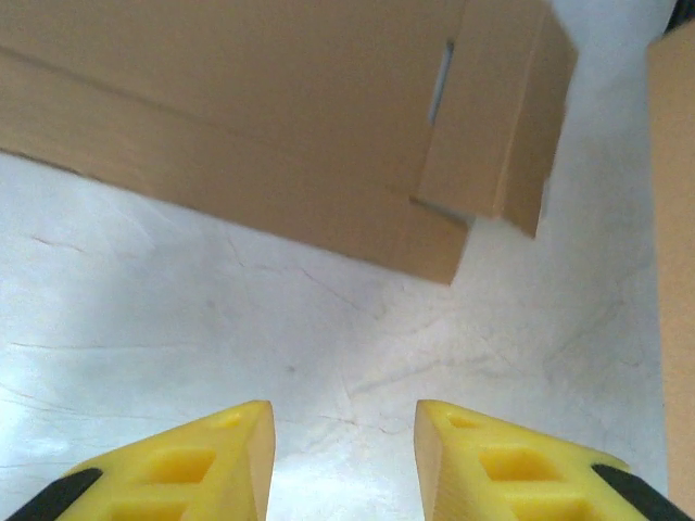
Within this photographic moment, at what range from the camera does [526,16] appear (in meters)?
0.282

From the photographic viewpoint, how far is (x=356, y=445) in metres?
0.269

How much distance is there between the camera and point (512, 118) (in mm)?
279

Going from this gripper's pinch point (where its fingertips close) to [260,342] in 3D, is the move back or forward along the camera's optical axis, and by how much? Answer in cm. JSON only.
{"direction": "forward", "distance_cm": 15.5}

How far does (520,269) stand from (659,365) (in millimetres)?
166

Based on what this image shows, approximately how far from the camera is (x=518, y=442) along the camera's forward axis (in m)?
0.070

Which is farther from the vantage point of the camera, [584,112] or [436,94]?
[584,112]

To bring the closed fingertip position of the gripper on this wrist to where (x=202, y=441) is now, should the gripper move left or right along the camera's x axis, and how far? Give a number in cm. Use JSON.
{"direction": "left", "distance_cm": 2.4}

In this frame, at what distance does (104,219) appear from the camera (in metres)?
0.221

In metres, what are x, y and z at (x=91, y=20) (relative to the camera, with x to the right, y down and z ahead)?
(-0.127, -0.124, 0.215)

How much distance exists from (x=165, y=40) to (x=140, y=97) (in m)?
0.034

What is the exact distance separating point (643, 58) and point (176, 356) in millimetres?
410

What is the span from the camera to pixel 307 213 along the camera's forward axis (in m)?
0.253

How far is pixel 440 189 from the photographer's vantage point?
272mm

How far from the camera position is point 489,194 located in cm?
27.3

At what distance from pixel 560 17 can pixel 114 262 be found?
0.345m

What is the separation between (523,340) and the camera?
0.308 metres

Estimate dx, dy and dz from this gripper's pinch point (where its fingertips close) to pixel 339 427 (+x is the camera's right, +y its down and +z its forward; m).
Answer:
(-0.002, 0.068, 0.172)

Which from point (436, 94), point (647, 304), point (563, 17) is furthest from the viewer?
point (647, 304)

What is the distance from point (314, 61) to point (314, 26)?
0.021m

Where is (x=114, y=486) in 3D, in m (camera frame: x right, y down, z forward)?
(-0.032, 0.031, 0.059)

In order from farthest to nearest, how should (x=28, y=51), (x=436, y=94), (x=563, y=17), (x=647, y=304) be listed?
(x=647, y=304) > (x=563, y=17) > (x=436, y=94) > (x=28, y=51)

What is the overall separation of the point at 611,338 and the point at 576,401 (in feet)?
0.193

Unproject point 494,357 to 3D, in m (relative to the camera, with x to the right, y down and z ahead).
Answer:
(0.108, 0.068, 0.300)

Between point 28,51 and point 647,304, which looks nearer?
point 28,51

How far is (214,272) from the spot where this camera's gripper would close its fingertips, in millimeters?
166
